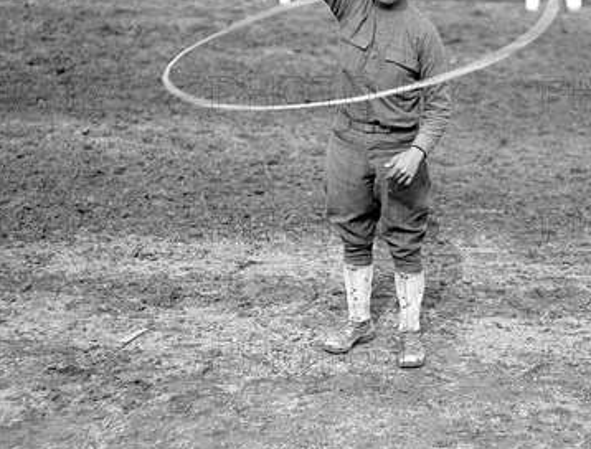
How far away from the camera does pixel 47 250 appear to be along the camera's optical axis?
8513 millimetres

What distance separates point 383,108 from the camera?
6577 mm

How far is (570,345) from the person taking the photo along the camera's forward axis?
23.6ft

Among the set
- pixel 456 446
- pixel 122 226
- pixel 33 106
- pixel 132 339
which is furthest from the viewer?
pixel 33 106

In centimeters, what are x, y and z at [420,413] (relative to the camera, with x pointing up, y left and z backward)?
(-85, -56, -643)

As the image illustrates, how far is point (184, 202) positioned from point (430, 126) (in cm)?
313

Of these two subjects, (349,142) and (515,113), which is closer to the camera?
(349,142)

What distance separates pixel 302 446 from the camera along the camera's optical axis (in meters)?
6.13

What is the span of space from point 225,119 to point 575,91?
3025mm

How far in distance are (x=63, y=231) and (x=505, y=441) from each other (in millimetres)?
3615

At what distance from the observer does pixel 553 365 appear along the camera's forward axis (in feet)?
22.9

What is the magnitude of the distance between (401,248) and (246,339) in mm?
965

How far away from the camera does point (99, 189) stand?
9582 mm

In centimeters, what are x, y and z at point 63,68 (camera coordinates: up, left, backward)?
(132, 196, -1215)

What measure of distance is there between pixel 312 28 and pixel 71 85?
272 centimetres

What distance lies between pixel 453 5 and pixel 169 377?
333 inches

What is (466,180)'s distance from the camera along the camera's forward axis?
32.6 ft

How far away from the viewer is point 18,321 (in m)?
7.50

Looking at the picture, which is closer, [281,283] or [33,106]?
[281,283]

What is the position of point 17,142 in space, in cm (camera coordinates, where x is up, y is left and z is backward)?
(59, 201, -1042)

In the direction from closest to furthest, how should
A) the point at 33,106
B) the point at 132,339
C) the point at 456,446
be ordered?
the point at 456,446, the point at 132,339, the point at 33,106

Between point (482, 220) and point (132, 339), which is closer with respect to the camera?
point (132, 339)

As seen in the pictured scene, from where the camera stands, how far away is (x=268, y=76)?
1216cm
